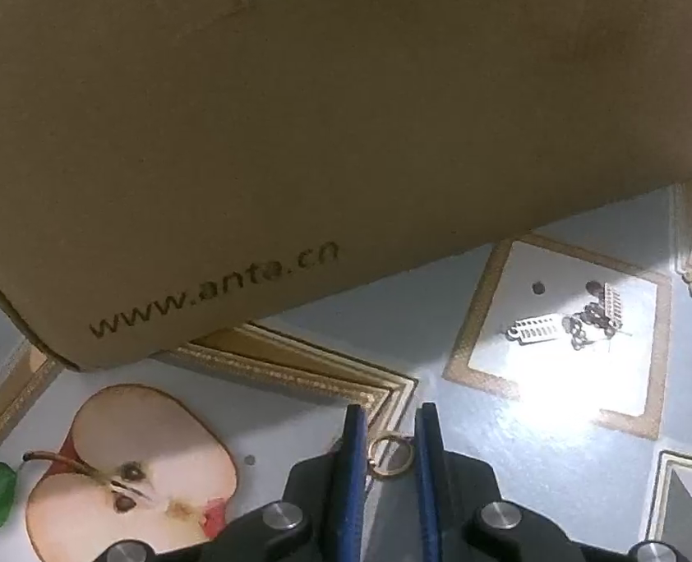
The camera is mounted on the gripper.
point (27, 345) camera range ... 0.16 m.
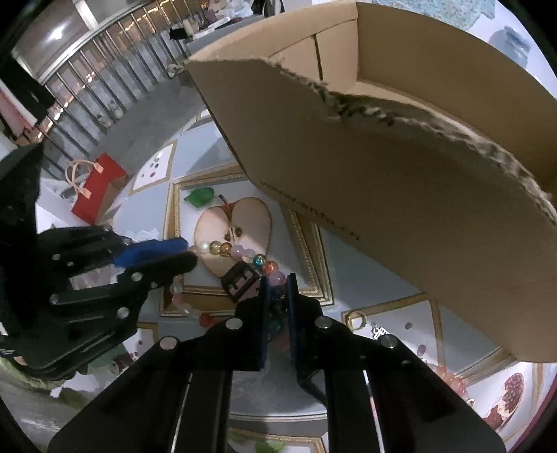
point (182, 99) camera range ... 1.27 m.
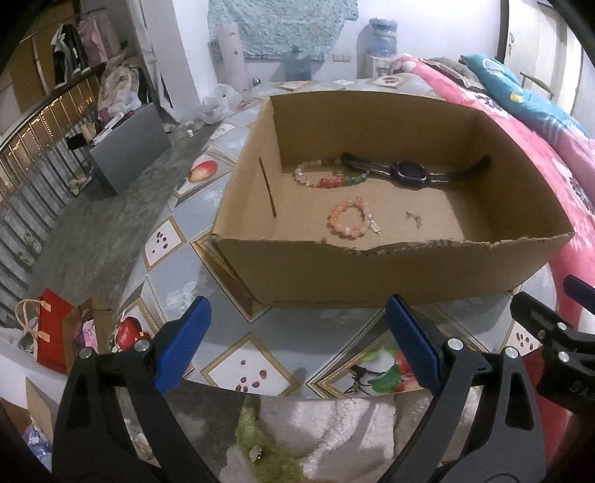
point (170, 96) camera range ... 1.45 m.
